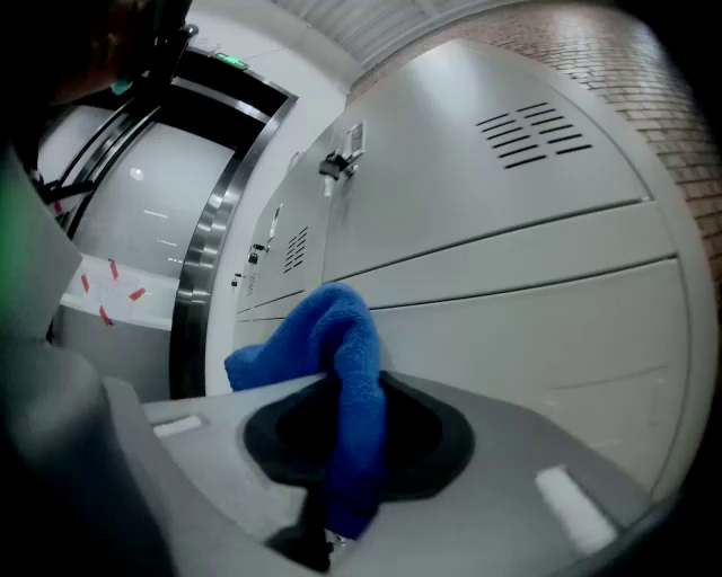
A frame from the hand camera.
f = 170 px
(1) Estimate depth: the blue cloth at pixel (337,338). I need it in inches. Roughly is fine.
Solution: 4 inches
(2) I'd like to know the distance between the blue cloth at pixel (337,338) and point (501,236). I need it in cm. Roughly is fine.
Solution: 11 centimeters
